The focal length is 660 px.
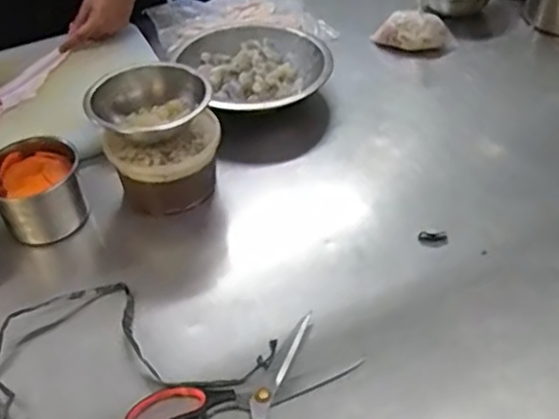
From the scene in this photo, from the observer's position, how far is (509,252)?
80.5 centimetres

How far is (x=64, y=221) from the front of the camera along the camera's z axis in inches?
32.23

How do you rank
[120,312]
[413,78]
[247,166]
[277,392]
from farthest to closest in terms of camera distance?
[413,78]
[247,166]
[120,312]
[277,392]

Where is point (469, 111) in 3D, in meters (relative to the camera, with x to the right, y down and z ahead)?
(0.309, -0.160, 1.077)

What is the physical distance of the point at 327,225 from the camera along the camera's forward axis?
83.2cm

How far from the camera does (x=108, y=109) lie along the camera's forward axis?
83.3cm

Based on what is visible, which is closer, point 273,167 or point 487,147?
point 273,167

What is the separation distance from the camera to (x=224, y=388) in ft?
2.143

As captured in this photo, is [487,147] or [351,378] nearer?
[351,378]

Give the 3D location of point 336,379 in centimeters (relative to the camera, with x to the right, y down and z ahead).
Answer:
(5.7, 17.0, 66.4)

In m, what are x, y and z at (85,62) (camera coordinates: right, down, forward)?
(-0.334, -0.254, 1.111)

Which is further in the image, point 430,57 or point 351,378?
point 430,57

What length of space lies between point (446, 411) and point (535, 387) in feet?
0.306

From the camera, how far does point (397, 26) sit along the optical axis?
1.151 m

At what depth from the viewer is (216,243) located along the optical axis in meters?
0.820

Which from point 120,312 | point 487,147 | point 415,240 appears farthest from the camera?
point 487,147

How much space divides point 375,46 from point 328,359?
683 millimetres

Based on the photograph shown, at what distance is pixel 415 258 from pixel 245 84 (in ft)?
1.360

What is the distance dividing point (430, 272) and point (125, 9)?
0.726 meters

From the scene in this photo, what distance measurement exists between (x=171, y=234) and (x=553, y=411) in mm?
472

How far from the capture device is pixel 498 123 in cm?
106.3

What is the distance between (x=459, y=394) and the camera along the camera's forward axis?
654 millimetres

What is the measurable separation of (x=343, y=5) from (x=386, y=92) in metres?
0.296
